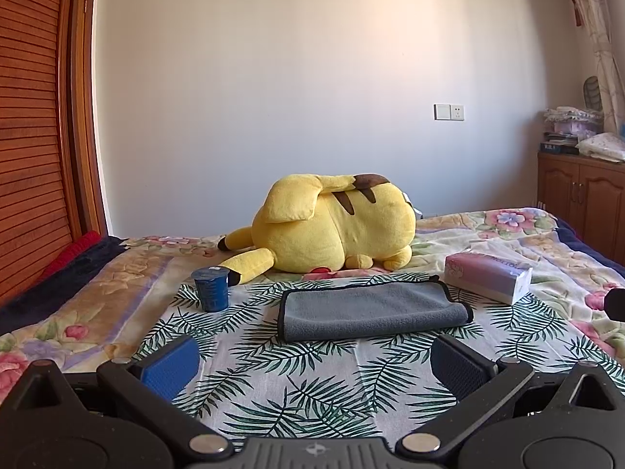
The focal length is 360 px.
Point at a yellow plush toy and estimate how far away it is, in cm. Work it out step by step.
Pixel: (312, 221)
Edge pixels: (312, 175), (320, 266)
Span in pixels = √((320 - 312)² + (266 - 175)²) = 91 px
Physical span ≈ 21.0 cm
Depth = focal length · physical span / span in pixels = 360 · 21.0 / 91 = 83.1 cm
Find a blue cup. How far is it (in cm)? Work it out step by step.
Pixel: (210, 280)
Edge pixels: (210, 266), (210, 311)
Span in pixels = 311 - 266 = 45 px
Physical span ≈ 7.8 cm
Depth = focal length · physical span / span in pixels = 360 · 7.8 / 45 = 62.4 cm
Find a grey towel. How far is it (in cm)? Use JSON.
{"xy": [387, 309], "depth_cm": 56.2}
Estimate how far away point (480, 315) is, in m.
0.53
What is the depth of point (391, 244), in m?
0.81
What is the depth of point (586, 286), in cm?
62.9
